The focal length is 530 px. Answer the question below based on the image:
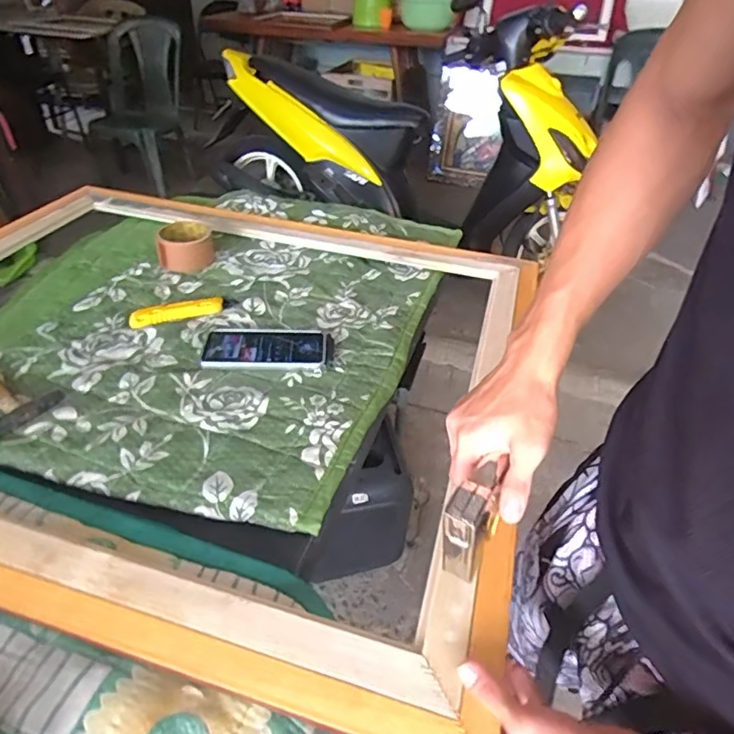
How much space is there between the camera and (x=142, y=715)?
366 millimetres

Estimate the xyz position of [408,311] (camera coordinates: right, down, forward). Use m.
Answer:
(0.064, -0.087, 0.812)

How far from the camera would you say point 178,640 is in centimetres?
39.3

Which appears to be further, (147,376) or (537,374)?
(147,376)

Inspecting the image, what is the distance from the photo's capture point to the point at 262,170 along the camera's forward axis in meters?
2.38

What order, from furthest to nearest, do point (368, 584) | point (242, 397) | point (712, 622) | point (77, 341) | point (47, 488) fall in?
point (368, 584) → point (77, 341) → point (242, 397) → point (47, 488) → point (712, 622)

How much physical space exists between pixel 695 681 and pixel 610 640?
77 millimetres

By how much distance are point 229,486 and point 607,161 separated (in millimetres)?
434

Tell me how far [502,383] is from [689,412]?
17.1 cm

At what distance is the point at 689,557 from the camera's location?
0.27 m

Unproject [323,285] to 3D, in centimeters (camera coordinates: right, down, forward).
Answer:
(-7.0, -13.2, 84.7)

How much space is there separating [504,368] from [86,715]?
1.284ft

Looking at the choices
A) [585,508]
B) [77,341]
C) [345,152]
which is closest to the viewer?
[585,508]

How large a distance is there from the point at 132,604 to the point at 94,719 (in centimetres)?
7.6

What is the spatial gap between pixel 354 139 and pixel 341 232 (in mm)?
1133

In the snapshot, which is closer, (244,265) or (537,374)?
(537,374)

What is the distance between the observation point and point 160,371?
66.5 cm

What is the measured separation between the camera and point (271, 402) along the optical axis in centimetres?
62.3

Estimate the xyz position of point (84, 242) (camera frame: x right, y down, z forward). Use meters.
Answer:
(-0.514, -0.228, 0.956)

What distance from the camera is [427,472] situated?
61.45 inches

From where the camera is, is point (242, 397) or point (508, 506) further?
point (242, 397)

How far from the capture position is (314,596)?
1.502 ft

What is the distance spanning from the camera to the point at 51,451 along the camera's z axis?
21.81 inches
